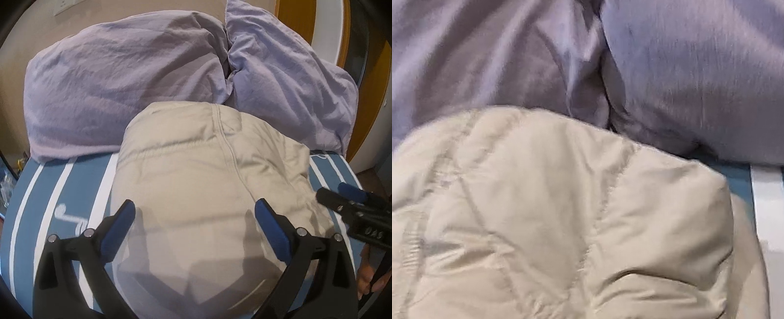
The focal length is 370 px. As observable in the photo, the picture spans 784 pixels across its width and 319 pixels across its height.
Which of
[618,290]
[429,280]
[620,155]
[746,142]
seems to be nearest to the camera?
[618,290]

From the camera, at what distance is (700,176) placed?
0.155 m

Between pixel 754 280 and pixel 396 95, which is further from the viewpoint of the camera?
pixel 396 95

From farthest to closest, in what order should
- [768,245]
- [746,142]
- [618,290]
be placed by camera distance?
1. [746,142]
2. [768,245]
3. [618,290]

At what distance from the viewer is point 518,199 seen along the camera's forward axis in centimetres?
17.4

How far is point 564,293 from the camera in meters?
0.139

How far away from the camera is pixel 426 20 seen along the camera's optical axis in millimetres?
330

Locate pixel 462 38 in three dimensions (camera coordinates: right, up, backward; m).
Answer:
(-0.125, 0.122, -0.341)

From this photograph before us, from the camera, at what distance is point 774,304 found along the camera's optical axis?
0.682 ft

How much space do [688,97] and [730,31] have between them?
2.58 inches

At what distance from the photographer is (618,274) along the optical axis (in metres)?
0.137

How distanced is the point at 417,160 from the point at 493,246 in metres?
0.112

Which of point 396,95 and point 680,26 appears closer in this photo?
point 680,26

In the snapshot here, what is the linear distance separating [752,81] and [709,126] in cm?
5.8

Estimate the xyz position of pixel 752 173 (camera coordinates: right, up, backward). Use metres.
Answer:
(0.147, -0.009, -0.312)

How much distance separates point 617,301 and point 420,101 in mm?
308

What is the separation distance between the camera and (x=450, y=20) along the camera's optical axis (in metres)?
0.327

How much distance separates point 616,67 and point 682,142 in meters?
0.093

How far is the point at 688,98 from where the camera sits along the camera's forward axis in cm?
29.1

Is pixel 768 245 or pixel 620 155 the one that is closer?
pixel 620 155

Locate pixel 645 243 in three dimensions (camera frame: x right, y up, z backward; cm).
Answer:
(2.3, -3.3, -14.3)

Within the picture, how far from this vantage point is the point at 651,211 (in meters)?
0.150

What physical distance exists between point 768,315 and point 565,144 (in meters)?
0.133
